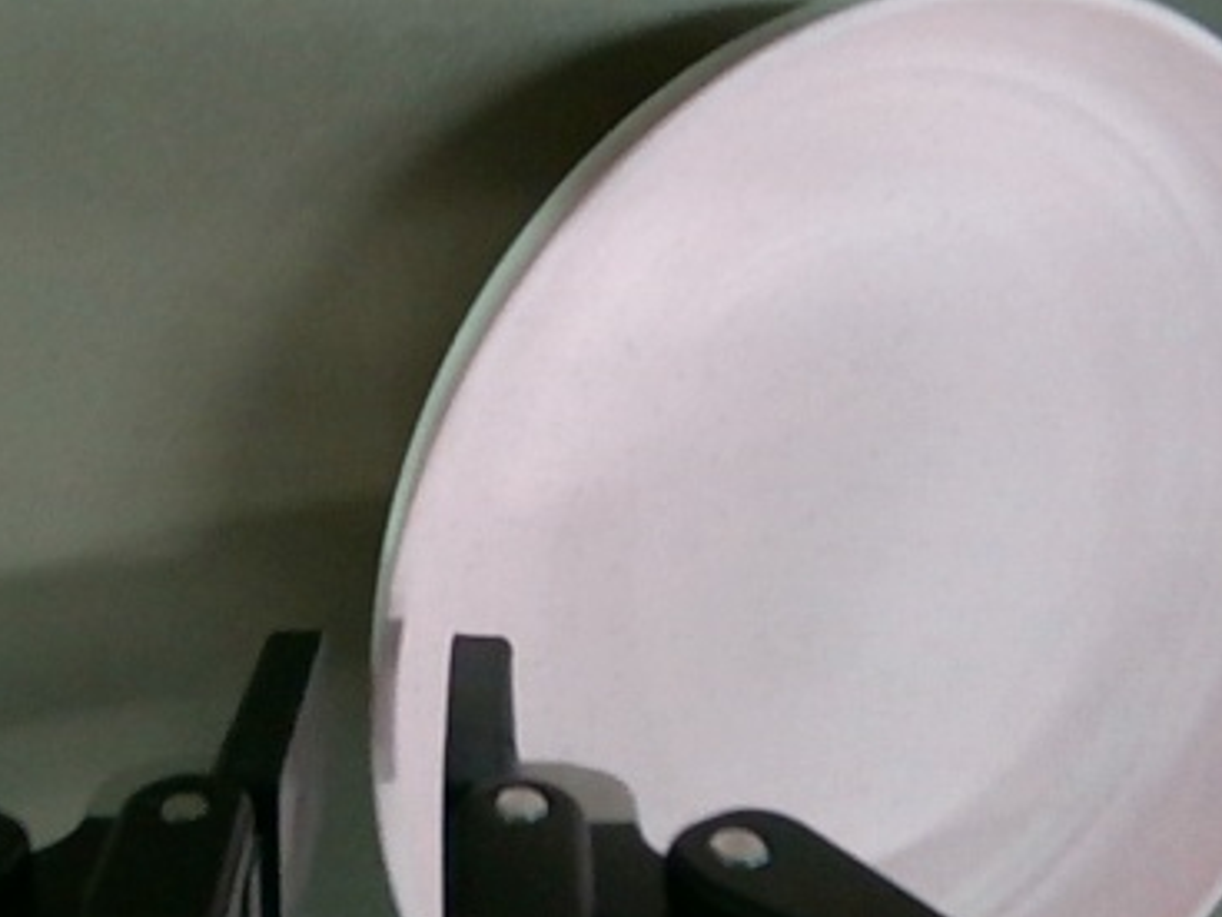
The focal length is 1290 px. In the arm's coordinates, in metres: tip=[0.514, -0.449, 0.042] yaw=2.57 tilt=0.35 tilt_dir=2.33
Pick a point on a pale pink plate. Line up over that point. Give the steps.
Pale pink plate: pixel (888, 500)
Where the gripper would land: (374, 745)
Gap right in the image ≈ 0.095 m
Gap up in the image ≈ 0.015 m
Image right, in the arm's axes = (cos(yaw), sin(yaw)) = (cos(2.57), sin(2.57)) = (-0.841, 0.541)
Image up, in the arm's axes = (-sin(yaw), cos(yaw)) = (-0.541, -0.841)
Move = gap right * image right + gap up * image up = 0.095 * (-0.841, 0.541) + 0.015 * (-0.541, -0.841) = (-0.088, 0.039) m
New position = tip + move = (0.514, -0.449) + (-0.088, 0.039) = (0.426, -0.410) m
Distance to move = sqrt((-0.088)^2 + 0.039^2) = 0.096 m
Lined up to begin with (within 0.02 m)? 0.096 >= 0.02, so no
